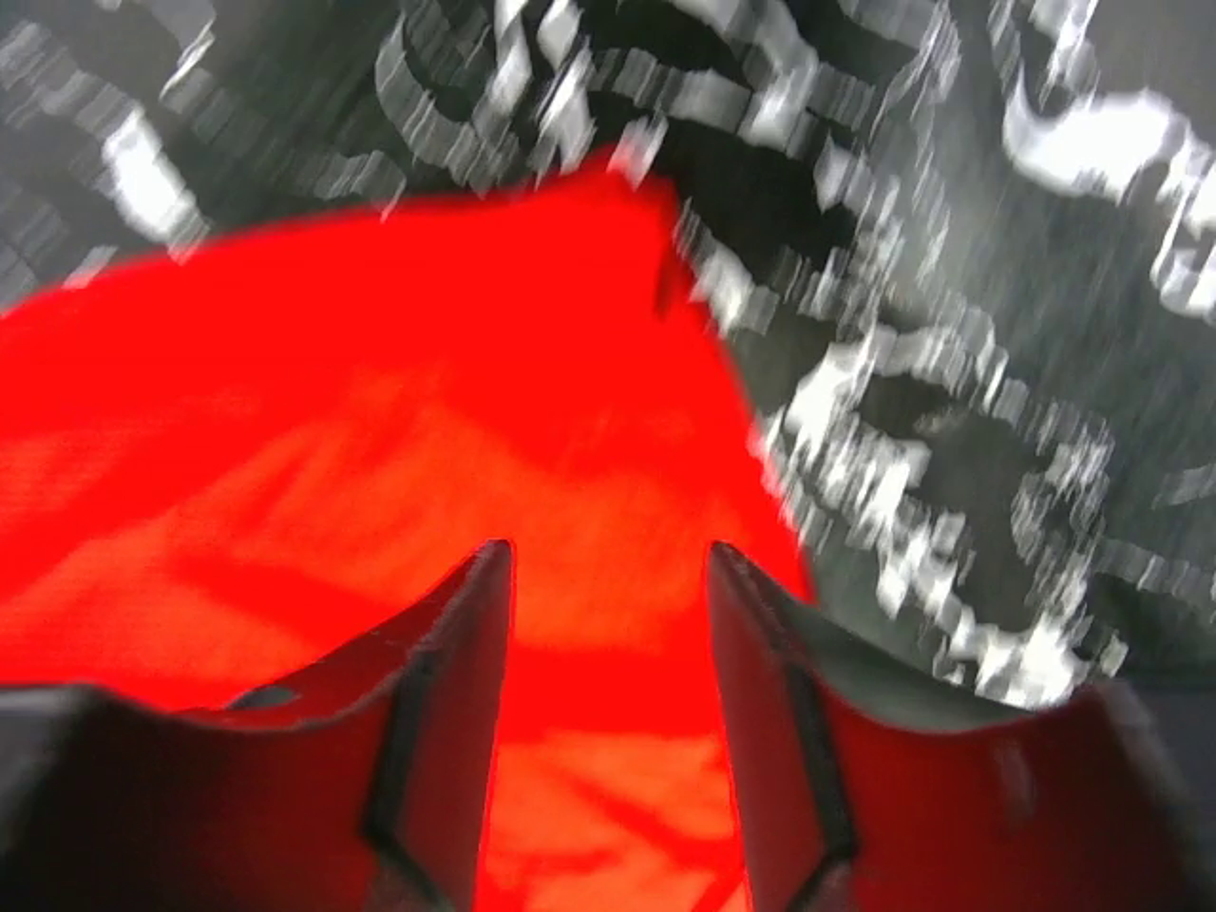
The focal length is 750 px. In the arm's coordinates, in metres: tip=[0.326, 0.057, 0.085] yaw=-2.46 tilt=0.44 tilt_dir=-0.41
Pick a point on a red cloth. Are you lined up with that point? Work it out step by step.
Red cloth: pixel (263, 436)
Spot straight below the gripper: (662, 416)
Gap right in the image ≈ -0.130 m
Gap up in the image ≈ -0.016 m
Image right, in the arm's axes = (cos(yaw), sin(yaw)) = (cos(-2.46), sin(-2.46)) = (-0.777, -0.630)
Image up, in the arm's axes = (-sin(yaw), cos(yaw)) = (0.630, -0.777)
Move = gap right * image right + gap up * image up = -0.130 * (-0.777, -0.630) + (-0.016) * (0.630, -0.777) = (0.091, 0.094) m
Goal = tip + move = (0.326, 0.057) + (0.091, 0.094) = (0.417, 0.151) m
Length of the move = sqrt(0.091^2 + 0.094^2) = 0.131 m
Lined up (within 0.02 m)? 0.131 >= 0.02, so no
